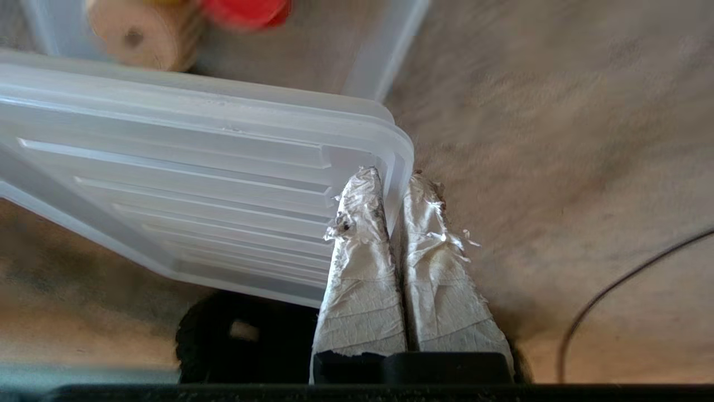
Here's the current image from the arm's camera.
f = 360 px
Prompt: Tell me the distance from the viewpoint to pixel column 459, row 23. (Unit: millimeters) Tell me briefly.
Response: Roughly 253 millimetres from the viewpoint.

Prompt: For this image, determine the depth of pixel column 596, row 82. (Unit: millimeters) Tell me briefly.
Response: 290 millimetres, roughly.

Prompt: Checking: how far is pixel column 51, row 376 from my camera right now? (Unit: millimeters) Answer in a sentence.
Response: Pixel column 51, row 376 sits about 856 millimetres away.

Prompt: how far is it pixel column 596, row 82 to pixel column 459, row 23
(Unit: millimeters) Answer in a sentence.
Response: I get 131 millimetres.

